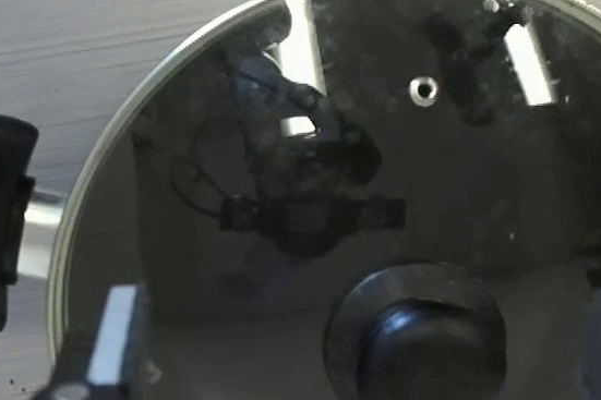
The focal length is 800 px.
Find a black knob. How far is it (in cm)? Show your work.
Location: (436, 366)
Opposite edges: (332, 387), (500, 314)
Size in pixels = sqrt((500 - 332)^2 + (387 - 314)^2) = 183 px
Real size: about 6.0 cm
Depth = focal length * real size / size in pixels = 800 * 6.0 / 183 = 26.2 cm
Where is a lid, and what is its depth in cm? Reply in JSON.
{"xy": [398, 192], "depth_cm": 28.1}
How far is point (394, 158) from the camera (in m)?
0.278
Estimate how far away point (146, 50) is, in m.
0.373
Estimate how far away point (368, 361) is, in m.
0.256
